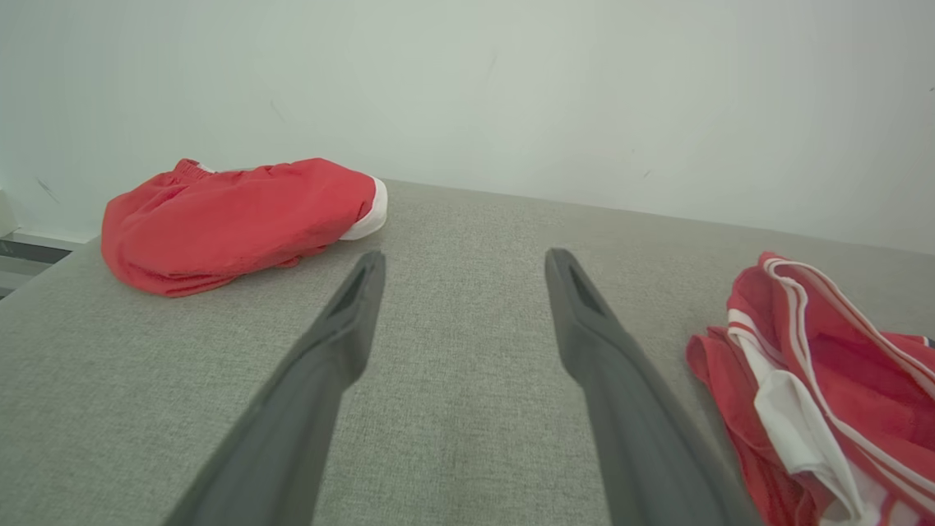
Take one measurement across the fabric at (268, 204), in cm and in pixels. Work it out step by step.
True span ≈ 19.6 cm
Edges: (102, 251), (369, 176)
Span in the image = √((369 - 102)² + (251 - 176)²) = 277 px
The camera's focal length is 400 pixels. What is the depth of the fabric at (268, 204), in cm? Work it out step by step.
Distance from the camera = focal length × true span / span in the image = 400 × 19.6 / 277 = 28.3 cm
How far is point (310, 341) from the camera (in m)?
0.079
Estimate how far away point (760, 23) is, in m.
0.524
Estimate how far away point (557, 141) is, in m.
0.614
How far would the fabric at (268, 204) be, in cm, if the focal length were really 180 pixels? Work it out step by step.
Distance from the camera = focal length × true span / span in the image = 180 × 19.6 / 277 = 12.7 cm
